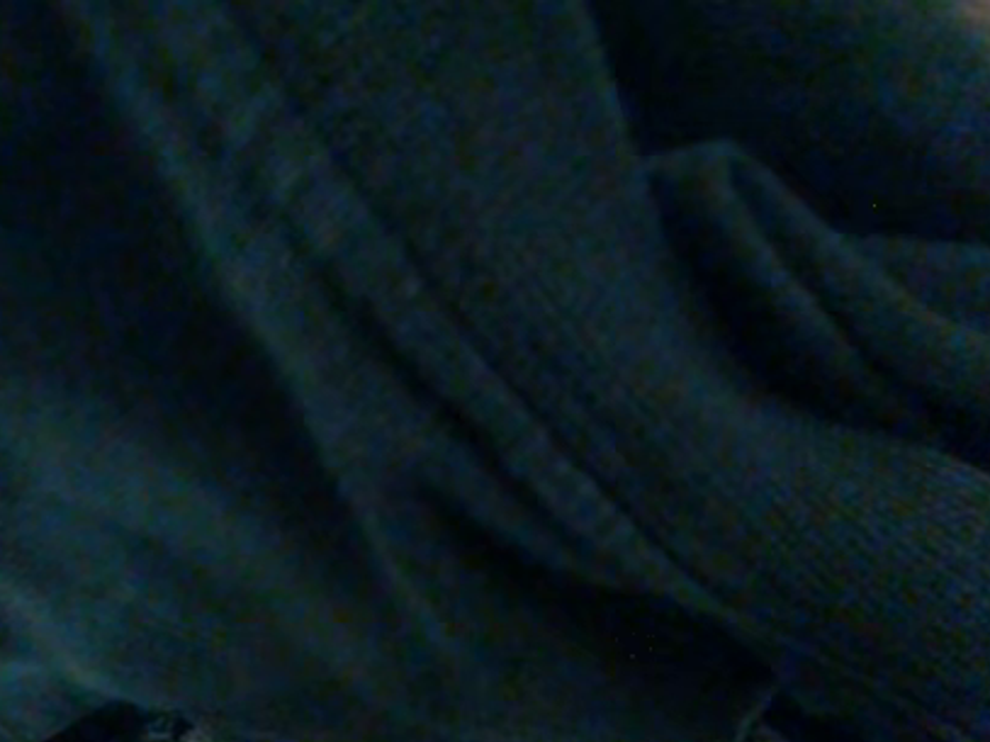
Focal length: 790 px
Prompt: At what distance from the camera does the dark fabric at [451, 388] appear? Roughly is fine.
Response: 3in

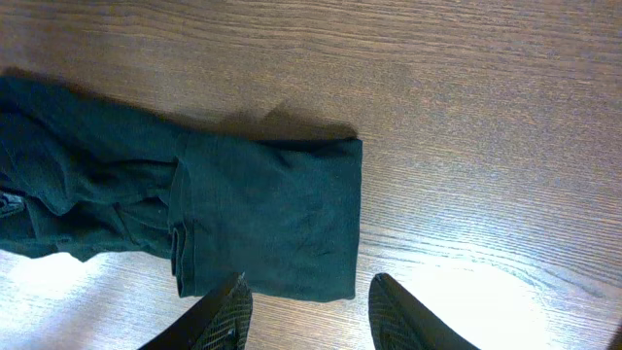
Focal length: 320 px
Prompt: At what distance from the camera does the dark fabric at [229, 204] appear? Roughly is fine.
Response: 11in

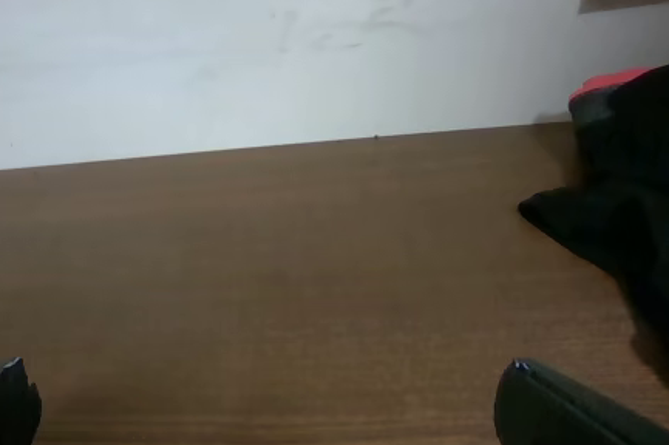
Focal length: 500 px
Prompt: At what distance from the camera does the dark fabric at [658, 218] appear? Roughly is fine.
Response: 13in

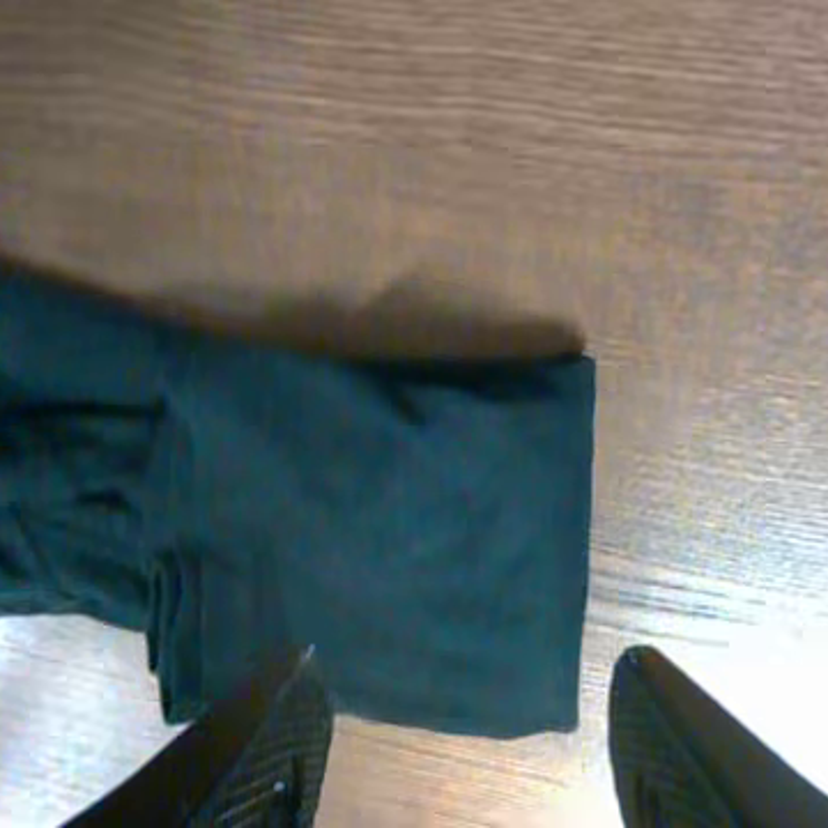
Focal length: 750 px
Prompt: At what distance from the camera does the dark fabric at [35, 451] appear? Roughly is fine.
Response: 11in

